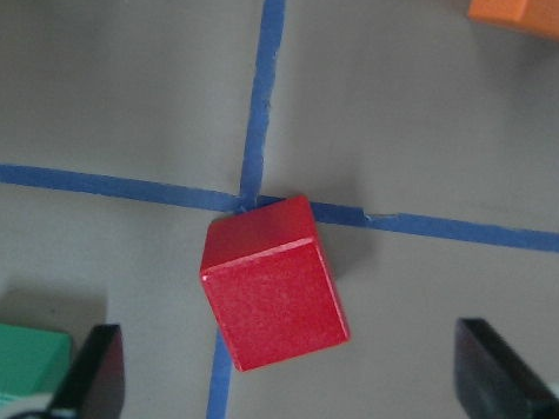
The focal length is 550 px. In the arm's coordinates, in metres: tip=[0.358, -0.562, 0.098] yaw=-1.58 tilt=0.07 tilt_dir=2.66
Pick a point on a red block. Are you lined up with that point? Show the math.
Red block: pixel (267, 283)
Spot straight below the gripper: (279, 260)
Error right in the image ≈ -0.005 m
Error up in the image ≈ -0.010 m
Image right, in the arm's axes = (cos(yaw), sin(yaw)) = (cos(-1.58), sin(-1.58)) = (-0.009, -1.000)
Image up, in the arm's axes = (-sin(yaw), cos(yaw)) = (1.000, -0.009)
Move = error right · image right + error up · image up = -0.005 · (-0.009, -1.000) + (-0.010) · (1.000, -0.009) = (-0.010, 0.005) m
New position = tip + move = (0.358, -0.562) + (-0.010, 0.005) = (0.348, -0.557) m
Distance to move = √((-0.010)² + 0.005²) = 0.011 m
Lined up (within 0.02 m)? 0.011 < 0.02, so yes
